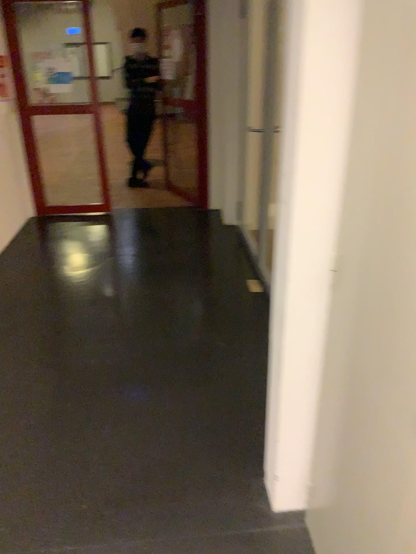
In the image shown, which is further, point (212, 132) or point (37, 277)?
point (212, 132)

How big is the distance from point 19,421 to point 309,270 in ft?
5.07

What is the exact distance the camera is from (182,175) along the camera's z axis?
4.99 meters

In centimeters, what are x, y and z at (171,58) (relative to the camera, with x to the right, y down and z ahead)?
(-35, -210, 455)

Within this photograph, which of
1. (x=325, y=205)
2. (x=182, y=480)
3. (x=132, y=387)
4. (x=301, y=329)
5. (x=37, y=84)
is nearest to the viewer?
(x=325, y=205)

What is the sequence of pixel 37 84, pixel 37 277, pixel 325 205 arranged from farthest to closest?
pixel 37 84
pixel 37 277
pixel 325 205

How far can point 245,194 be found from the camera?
442cm

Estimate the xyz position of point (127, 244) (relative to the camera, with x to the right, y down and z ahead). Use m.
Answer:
(-0.71, -0.24, 4.14)

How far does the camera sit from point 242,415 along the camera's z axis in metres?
2.08

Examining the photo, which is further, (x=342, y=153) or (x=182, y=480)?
(x=182, y=480)

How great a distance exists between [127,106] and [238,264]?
207cm

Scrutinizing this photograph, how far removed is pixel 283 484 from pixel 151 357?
1.13m

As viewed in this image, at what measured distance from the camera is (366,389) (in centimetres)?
99

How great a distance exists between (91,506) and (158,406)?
57 centimetres

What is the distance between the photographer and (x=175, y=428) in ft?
6.59

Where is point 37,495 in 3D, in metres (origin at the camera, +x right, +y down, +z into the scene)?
(-0.62, 0.82, 1.69)

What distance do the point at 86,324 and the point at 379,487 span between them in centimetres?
221

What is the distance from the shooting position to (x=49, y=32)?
4.26 metres

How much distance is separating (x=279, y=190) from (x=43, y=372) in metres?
1.77

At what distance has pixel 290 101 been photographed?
1.07 meters

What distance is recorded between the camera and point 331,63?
3.29 ft

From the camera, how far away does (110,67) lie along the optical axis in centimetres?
440
